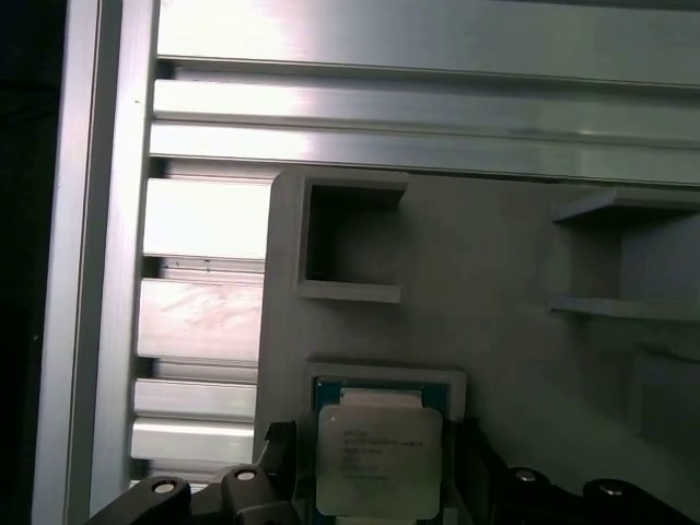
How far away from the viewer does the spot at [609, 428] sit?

16.3 centimeters.

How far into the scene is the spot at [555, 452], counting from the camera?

16.3 centimeters.

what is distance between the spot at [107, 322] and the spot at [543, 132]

18.9 centimeters.

